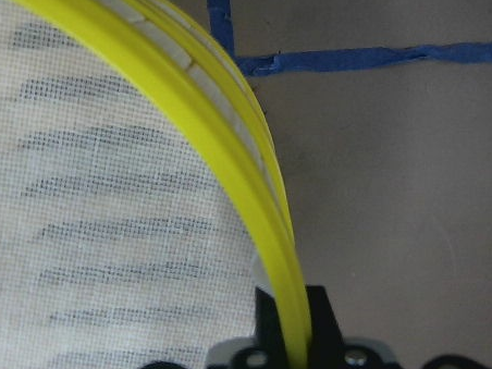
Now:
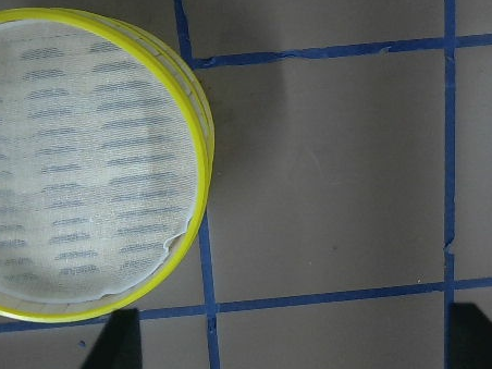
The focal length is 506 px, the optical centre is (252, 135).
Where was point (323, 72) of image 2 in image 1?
[481, 88]
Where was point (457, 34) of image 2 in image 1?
out of view
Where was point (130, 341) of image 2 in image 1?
on the gripper
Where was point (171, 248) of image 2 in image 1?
out of view
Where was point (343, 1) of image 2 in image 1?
out of view
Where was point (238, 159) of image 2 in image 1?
[311, 240]
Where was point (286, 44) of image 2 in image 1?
[418, 33]
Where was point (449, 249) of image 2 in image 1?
out of view
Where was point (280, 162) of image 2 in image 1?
[384, 246]
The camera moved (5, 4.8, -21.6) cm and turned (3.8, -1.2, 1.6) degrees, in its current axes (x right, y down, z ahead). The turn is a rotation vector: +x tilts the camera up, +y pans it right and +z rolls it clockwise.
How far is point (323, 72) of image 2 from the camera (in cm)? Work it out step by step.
Same point in image 1: (481, 88)
Lens distortion: small
Without the rotation = (481, 88) rotated by (-3.8, 1.2, -1.6) degrees = (492, 115)
Disparity in x = 492 − 323 = 169 px
Pixels from centre = 492 − 252 = 240 px
Depth = (focal length × move right − pixels from centre × move ahead) ÷ disparity = (506 × 5 − 240 × (-21.6)) ÷ 169 = (2530 − (-5184)) ÷ 169 = 7714 ÷ 169 = 45.6 cm
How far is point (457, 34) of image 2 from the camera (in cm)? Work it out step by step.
Same point in image 1: out of view, so can't triangulate
Estimated depth ≈ 45.7 cm
